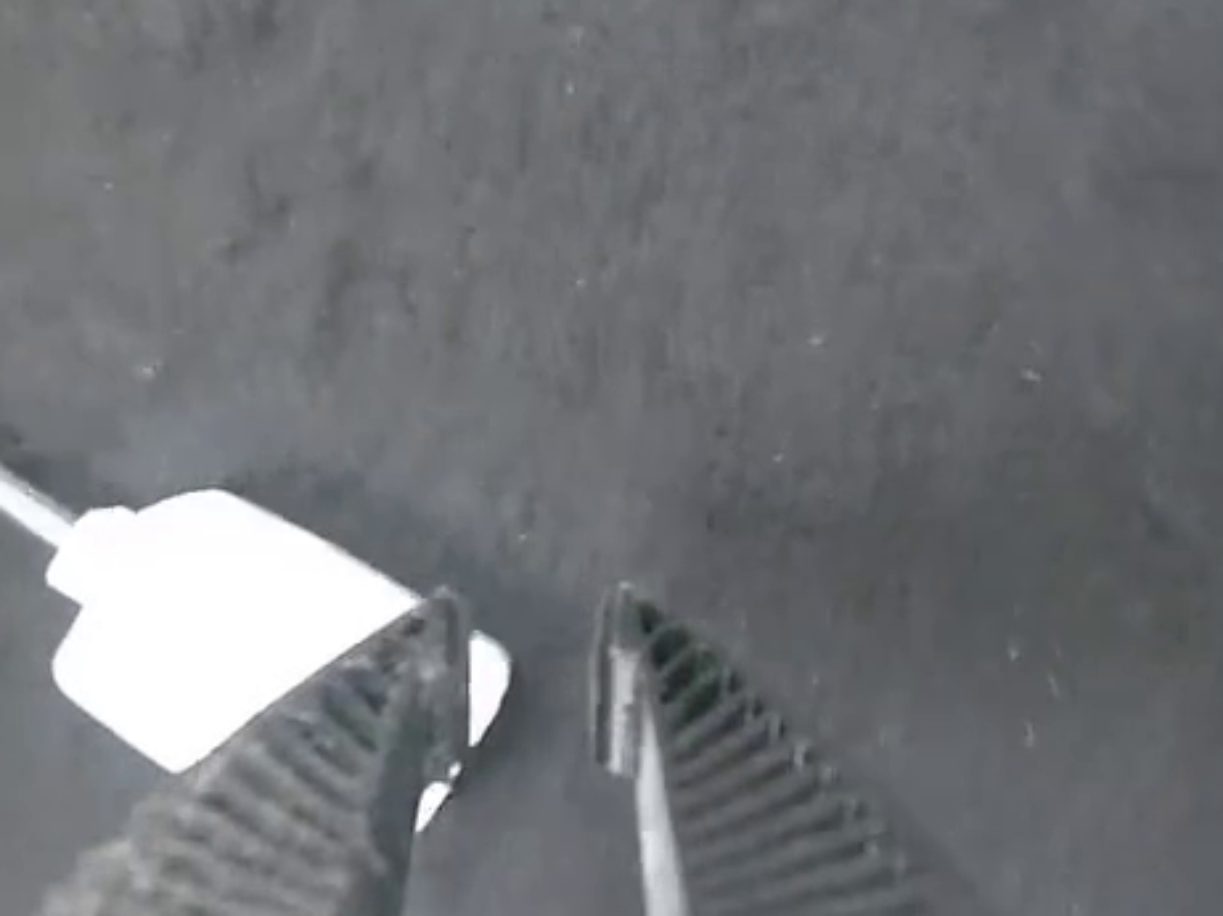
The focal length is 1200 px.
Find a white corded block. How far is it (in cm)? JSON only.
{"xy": [213, 604], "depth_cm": 14.1}
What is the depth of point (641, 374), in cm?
15.6
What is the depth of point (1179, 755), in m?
0.161
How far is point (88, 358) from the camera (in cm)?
15.8
